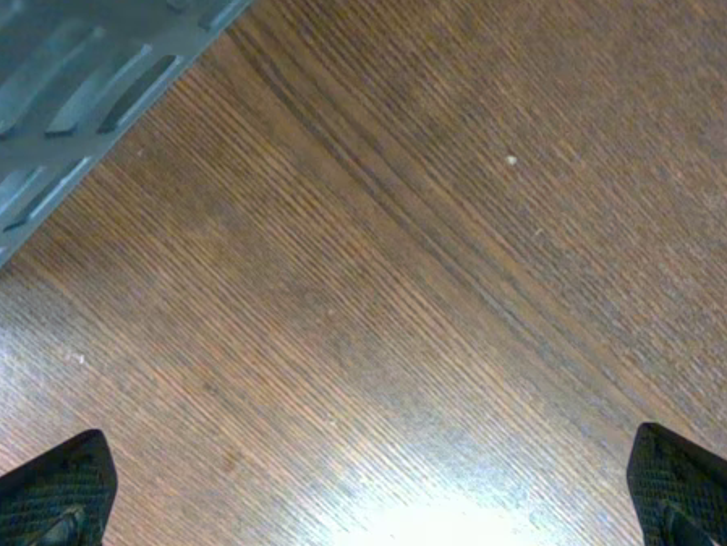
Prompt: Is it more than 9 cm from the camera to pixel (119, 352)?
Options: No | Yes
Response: Yes

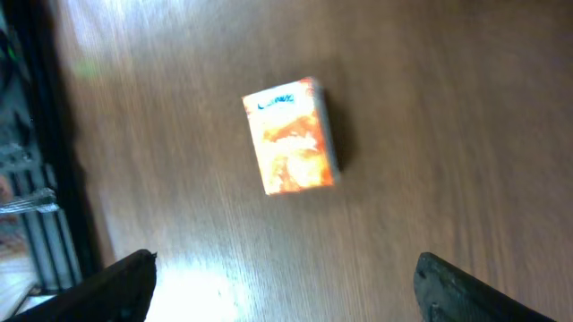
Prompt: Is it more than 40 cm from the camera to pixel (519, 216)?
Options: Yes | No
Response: No

